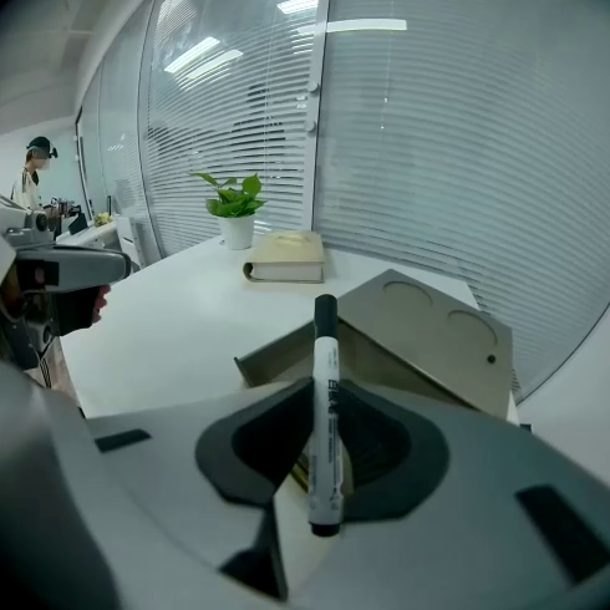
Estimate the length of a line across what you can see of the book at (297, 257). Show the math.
True span ≈ 14.6 cm
Edge pixels: (250, 257), (324, 257)
Span in pixels = 324 − 250 = 74 px
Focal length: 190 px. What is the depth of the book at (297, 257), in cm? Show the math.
Depth = focal length × true span / span in pixels = 190 × 14.6 / 74 = 37.5 cm
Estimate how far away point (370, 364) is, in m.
0.212
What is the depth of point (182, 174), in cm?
58.9
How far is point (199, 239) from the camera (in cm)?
73.7
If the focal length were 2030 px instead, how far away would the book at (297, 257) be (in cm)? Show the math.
Depth = focal length × true span / span in pixels = 2030 × 14.6 / 74 = 400.5 cm
